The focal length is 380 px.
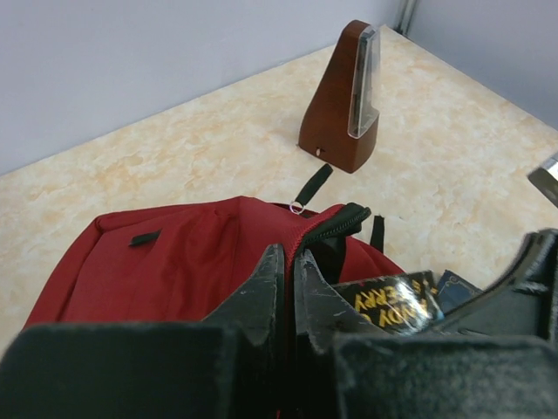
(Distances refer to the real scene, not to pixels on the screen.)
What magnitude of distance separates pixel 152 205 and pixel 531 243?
455 mm

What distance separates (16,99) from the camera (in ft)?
1.672

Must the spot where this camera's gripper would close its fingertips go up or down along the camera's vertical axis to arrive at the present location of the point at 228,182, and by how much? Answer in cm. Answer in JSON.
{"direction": "up", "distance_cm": 5.9}

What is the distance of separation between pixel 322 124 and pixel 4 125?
44.2 centimetres

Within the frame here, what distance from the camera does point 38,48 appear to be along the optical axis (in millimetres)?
486

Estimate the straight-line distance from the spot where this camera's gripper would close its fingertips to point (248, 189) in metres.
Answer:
0.415

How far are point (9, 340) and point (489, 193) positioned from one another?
0.660m

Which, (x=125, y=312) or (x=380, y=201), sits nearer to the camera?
(x=125, y=312)

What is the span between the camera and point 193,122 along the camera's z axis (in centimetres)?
64.4

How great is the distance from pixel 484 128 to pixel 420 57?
9.04 inches

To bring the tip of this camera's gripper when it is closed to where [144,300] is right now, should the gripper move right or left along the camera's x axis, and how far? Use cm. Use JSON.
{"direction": "left", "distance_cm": 13.1}

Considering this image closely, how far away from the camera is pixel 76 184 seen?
1.830 feet

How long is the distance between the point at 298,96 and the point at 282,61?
111mm

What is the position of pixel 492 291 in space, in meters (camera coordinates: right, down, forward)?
(0.142, 0.054, 0.245)

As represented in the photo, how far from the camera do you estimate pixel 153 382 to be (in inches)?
1.24

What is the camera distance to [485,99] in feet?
2.306

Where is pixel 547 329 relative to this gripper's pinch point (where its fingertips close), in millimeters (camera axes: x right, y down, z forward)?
(158, 53, 71)

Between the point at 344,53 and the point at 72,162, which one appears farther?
the point at 72,162

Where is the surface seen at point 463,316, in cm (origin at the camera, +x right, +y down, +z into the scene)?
(12.1, 7.0, 24.2)

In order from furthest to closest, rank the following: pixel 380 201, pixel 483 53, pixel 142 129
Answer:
pixel 483 53
pixel 142 129
pixel 380 201

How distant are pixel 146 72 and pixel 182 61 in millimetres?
62

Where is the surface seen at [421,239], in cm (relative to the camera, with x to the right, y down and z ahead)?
(19.6, 4.1, 51.3)

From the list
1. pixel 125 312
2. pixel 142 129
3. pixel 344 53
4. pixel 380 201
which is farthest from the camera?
pixel 142 129

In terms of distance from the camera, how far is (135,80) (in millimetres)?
593

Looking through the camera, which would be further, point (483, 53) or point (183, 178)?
point (483, 53)

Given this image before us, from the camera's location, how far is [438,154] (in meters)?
0.612

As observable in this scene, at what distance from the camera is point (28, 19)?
46.0 centimetres
